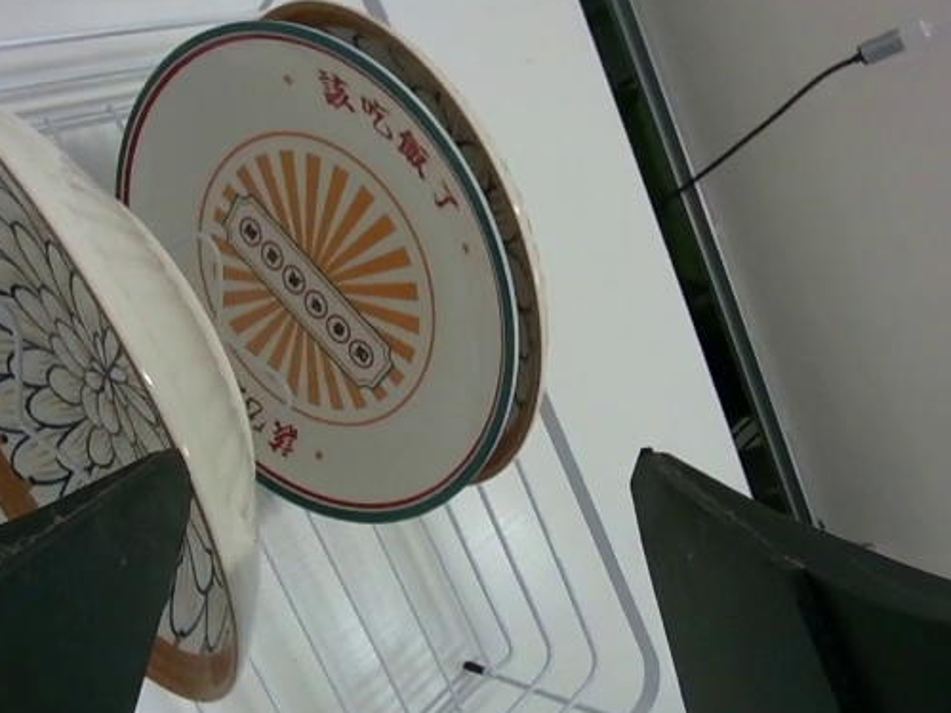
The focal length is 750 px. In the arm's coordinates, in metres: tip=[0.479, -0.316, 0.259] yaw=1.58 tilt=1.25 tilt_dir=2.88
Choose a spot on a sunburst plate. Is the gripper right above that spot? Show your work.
Sunburst plate: pixel (311, 286)
Where the gripper would land: (83, 534)
Offset right in the image ≈ 0.045 m
Offset up in the image ≈ 0.091 m
Image right, in the arm's axes = (cos(yaw), sin(yaw)) = (cos(1.58), sin(1.58)) = (-0.009, 1.000)
Image up, in the arm's axes = (-sin(yaw), cos(yaw)) = (-1.000, -0.009)
Move = offset right × image right + offset up × image up = 0.045 × (-0.009, 1.000) + 0.091 × (-1.000, -0.009) = (-0.091, 0.044) m
Goal = tip + move = (0.479, -0.316) + (-0.091, 0.044) = (0.388, -0.272) m
Length of the move = √((-0.091)² + 0.044²) = 0.101 m
Lined up (within 0.02 m)? 0.101 ≥ 0.02, so no
